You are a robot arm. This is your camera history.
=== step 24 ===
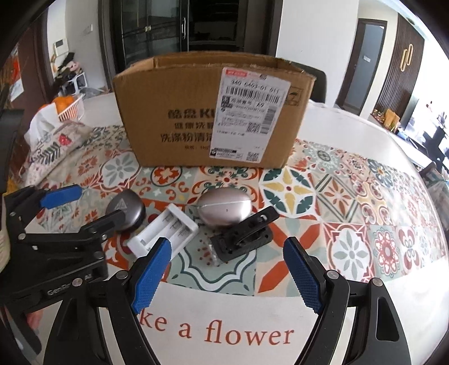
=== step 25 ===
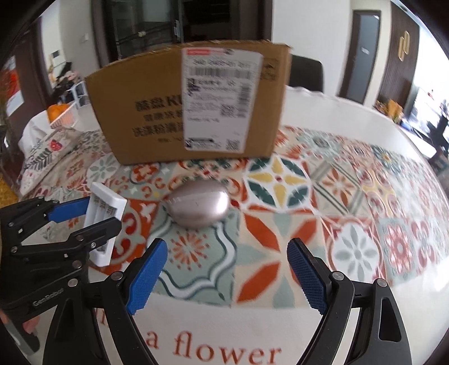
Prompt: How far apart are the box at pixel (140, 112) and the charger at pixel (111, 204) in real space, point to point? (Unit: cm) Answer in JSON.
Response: {"answer_cm": 11.1}

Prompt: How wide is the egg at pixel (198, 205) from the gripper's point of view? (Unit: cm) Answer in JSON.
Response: {"answer_cm": 6.1}

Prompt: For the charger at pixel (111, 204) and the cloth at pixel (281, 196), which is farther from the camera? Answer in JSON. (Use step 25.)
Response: {"answer": "cloth"}

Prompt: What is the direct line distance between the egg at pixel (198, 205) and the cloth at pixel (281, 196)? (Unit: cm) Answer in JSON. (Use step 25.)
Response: {"answer_cm": 9.8}

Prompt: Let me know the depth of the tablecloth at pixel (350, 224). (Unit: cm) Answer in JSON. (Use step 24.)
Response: {"answer_cm": 21.0}

